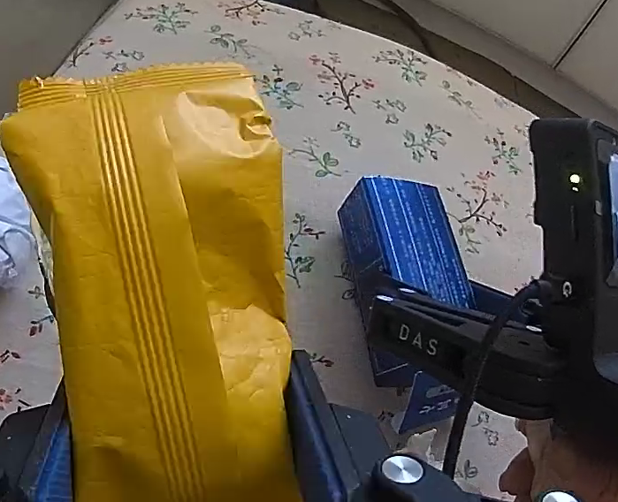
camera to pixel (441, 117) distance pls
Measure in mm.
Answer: 426
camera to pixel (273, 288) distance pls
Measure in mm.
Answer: 114
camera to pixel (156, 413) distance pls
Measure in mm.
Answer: 93
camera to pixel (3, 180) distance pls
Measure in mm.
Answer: 220
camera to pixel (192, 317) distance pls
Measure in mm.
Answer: 98
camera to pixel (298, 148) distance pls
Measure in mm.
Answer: 360
